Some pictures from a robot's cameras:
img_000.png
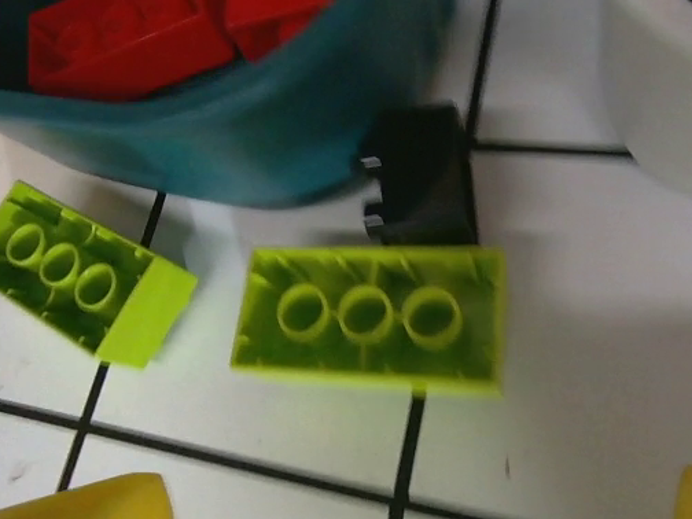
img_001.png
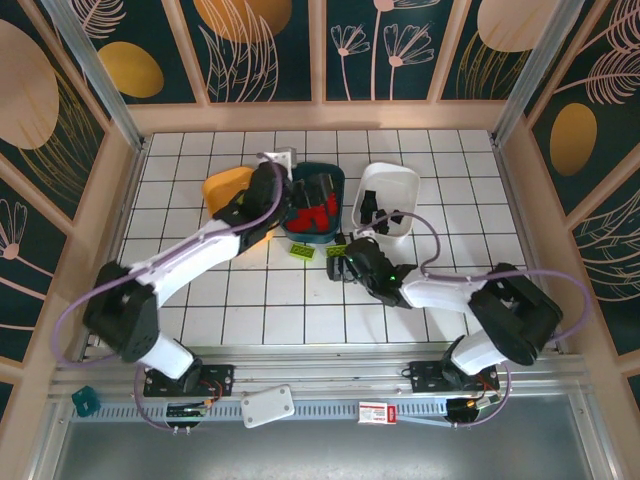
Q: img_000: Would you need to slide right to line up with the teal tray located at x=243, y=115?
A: No
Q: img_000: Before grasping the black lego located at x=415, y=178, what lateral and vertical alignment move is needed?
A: 0.0 centimetres to the left and 4.2 centimetres up, roughly.
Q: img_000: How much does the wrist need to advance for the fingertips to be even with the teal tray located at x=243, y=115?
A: Around 3.8 centimetres forward.
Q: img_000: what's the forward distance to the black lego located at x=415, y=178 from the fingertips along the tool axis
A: Approx. 5.4 centimetres.
